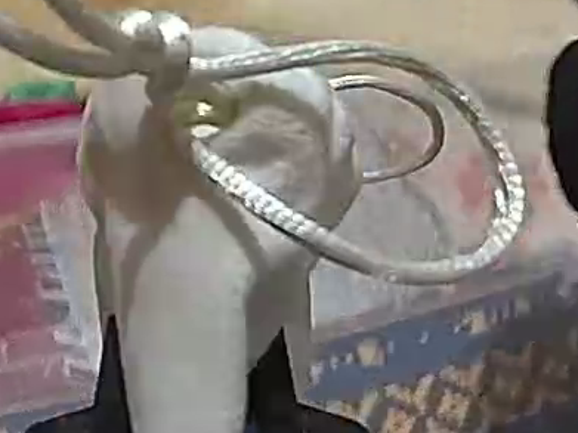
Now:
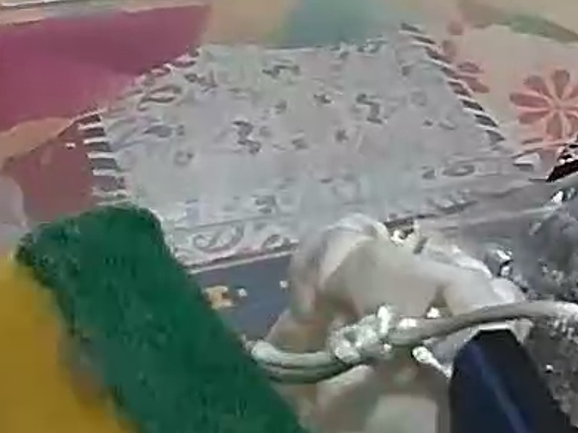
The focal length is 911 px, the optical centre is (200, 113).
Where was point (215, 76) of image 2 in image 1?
moved
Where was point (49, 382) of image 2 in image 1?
moved
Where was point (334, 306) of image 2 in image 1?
moved
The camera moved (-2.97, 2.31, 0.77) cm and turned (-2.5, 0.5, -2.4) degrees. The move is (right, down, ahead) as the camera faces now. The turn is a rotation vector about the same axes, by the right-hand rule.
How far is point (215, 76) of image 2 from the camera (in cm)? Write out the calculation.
Match in image 1: it moved, so can't triangulate
Depth ≈ 22.3 cm
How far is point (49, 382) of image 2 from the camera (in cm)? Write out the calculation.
Match in image 1: it moved, so can't triangulate
Depth ≈ 10.9 cm
